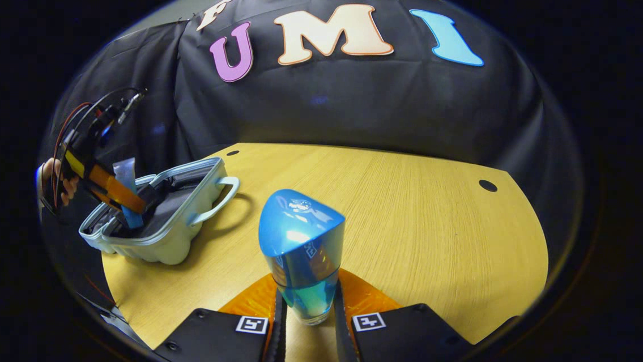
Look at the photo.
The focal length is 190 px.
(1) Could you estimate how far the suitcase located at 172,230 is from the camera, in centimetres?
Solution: roughly 17.0 centimetres
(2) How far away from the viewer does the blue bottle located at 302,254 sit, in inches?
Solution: roughly 2.5 inches
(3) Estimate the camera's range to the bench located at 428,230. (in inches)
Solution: roughly 8.8 inches
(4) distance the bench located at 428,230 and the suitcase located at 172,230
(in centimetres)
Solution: roughly 35.9 centimetres
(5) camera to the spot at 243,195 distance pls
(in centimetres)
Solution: roughly 36.0 centimetres
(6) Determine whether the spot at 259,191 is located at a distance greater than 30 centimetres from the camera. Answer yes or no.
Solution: yes
